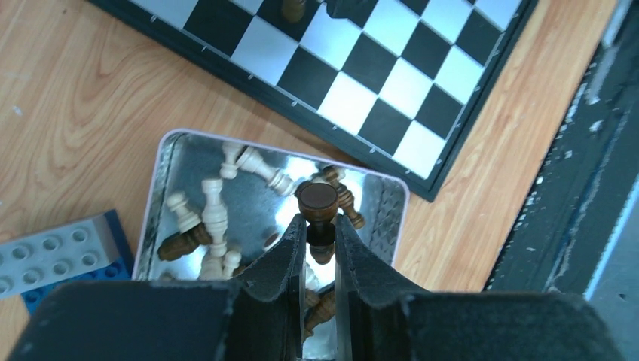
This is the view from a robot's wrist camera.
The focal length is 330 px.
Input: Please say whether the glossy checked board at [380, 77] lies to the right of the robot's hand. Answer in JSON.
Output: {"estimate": true}
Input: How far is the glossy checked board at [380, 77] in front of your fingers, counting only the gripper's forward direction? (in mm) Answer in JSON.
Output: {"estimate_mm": 143}
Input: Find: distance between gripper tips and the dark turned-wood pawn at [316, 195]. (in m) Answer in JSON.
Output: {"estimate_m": 0.023}
